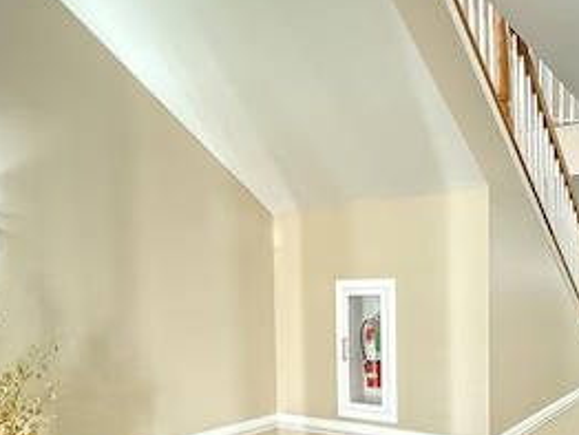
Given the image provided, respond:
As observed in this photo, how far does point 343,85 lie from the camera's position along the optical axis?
89.6 inches

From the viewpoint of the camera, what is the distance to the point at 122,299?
250 centimetres

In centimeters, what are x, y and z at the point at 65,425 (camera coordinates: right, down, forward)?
(-84, 80, 225)

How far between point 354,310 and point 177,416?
97cm

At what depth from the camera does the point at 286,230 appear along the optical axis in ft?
10.3

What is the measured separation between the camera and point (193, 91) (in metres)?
2.62

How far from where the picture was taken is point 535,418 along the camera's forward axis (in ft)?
9.02

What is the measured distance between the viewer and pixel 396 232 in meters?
2.68

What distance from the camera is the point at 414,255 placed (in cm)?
260

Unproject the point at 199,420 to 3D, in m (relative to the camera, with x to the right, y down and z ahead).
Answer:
(-0.41, 0.96, 2.69)

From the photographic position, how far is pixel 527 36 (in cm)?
264

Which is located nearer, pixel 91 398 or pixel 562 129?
pixel 91 398

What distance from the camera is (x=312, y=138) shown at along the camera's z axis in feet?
8.46

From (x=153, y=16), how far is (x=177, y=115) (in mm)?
497

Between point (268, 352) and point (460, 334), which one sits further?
point (268, 352)

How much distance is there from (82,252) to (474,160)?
1577 mm

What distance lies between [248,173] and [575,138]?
3.53 meters

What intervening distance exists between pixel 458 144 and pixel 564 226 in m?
1.79

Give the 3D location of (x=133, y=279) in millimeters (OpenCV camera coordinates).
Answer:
(-629, 280, 2542)

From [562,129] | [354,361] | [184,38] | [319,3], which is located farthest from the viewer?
[562,129]

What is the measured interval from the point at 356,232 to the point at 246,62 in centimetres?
92

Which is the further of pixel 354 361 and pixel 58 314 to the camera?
pixel 354 361

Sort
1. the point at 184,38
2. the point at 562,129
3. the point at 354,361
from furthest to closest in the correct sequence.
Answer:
the point at 562,129
the point at 354,361
the point at 184,38
